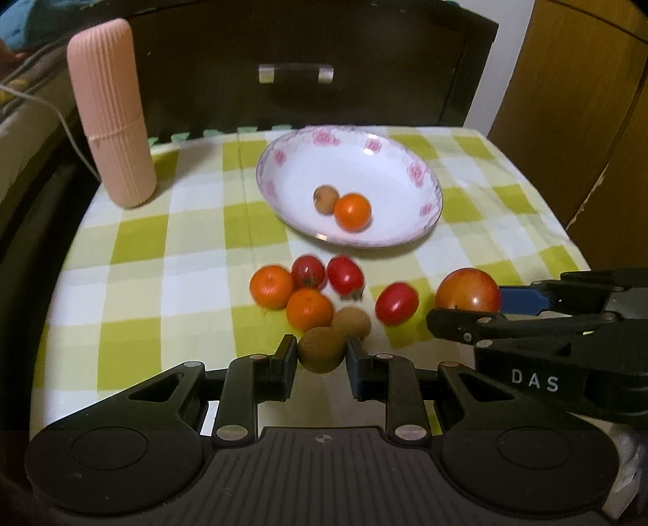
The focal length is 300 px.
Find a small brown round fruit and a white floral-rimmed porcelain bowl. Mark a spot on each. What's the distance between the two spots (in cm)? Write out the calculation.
Small brown round fruit: at (320, 349), depth ≈ 14.2 cm
White floral-rimmed porcelain bowl: at (345, 158), depth ≈ 32.7 cm
Difference in the image plane ≈ 17.0 cm
Depth difference = 32.7 − 14.2 = 18.5 cm
Total distance = √(difference in the image plane² + depth difference²) = √(17.0² + 18.5²) = 25.1 cm
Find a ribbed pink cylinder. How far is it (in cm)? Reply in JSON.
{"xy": [111, 152], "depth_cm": 20.2}
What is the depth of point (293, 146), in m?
0.31
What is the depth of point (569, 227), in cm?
60.4
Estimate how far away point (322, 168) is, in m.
0.31
